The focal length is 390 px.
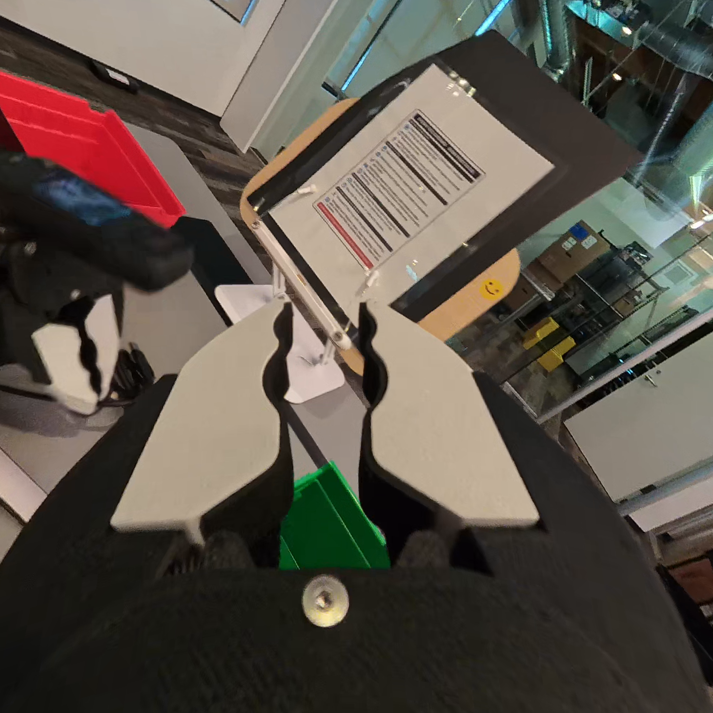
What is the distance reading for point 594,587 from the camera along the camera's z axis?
0.199ft

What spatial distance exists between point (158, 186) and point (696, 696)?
0.594 m

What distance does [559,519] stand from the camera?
0.068 metres

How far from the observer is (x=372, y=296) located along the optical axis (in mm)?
480

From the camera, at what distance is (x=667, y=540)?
4.039m

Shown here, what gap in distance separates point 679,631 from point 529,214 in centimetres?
45.8

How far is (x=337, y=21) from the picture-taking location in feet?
9.564

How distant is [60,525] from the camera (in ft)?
0.203

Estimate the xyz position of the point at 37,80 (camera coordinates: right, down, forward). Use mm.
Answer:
(-1693, -1465, 1837)

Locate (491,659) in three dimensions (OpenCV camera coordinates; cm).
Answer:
(1.5, 3.4, 5.0)

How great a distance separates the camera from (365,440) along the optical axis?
3.14 inches

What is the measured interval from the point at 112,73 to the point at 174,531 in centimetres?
336.3

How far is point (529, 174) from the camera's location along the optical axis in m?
0.437

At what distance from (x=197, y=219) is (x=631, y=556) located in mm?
750

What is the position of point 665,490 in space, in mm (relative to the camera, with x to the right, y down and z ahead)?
(2481, 1051, 3499)

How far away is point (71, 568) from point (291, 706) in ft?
0.122

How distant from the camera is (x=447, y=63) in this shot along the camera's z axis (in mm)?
507
